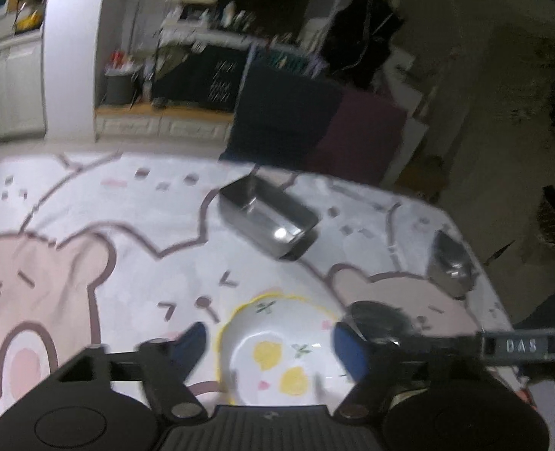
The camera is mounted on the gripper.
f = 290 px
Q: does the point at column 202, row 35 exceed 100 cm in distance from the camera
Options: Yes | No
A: Yes
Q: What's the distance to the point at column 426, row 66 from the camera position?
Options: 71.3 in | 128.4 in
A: 71.3 in
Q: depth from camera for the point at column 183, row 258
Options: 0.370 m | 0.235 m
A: 0.370 m
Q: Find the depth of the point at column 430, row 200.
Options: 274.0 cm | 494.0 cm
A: 274.0 cm
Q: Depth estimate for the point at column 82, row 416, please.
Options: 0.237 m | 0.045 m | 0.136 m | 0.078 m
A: 0.045 m
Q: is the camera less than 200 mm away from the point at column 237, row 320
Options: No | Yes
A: No
